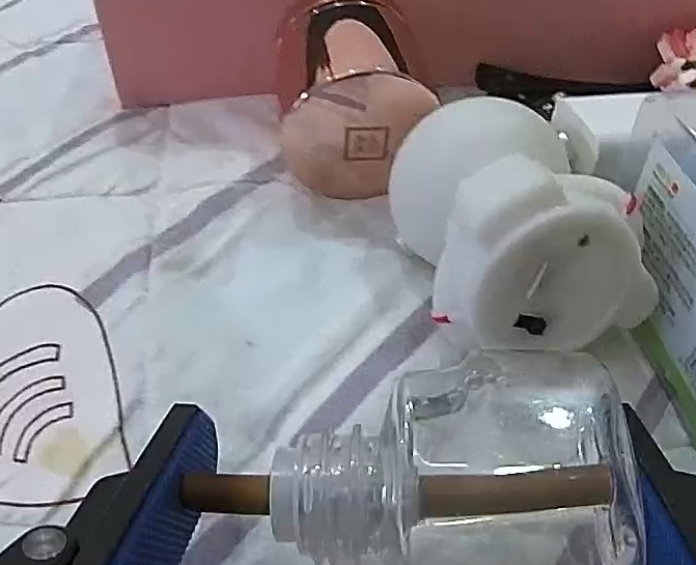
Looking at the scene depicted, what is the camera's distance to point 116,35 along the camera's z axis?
190mm

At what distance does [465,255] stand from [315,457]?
0.052 m

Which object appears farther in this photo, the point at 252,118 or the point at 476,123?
the point at 252,118

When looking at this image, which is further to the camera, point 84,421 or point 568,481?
point 84,421

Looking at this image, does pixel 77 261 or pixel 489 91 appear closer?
pixel 77 261

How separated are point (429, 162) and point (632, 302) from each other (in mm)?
57

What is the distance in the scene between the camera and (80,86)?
217 millimetres

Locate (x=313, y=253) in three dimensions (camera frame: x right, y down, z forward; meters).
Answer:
(-0.009, -0.008, 0.169)

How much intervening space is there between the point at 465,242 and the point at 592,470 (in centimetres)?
5.1

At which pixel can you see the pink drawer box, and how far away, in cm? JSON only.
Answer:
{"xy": [464, 41], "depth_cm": 20.5}

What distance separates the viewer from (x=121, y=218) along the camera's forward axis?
175 millimetres

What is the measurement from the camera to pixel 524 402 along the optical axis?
105 millimetres

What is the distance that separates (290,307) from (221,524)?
0.186 ft

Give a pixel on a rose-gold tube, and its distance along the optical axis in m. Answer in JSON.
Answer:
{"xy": [355, 83], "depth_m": 0.155}

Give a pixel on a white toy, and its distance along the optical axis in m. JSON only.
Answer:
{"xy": [516, 228], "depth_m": 0.116}

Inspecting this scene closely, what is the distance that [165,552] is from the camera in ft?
0.304

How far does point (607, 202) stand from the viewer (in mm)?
121

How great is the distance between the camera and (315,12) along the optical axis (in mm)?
182

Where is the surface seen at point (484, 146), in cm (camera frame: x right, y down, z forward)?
(3.1, -3.1, 14.0)

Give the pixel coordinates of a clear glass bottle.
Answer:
[516, 498]

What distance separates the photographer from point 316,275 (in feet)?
0.538
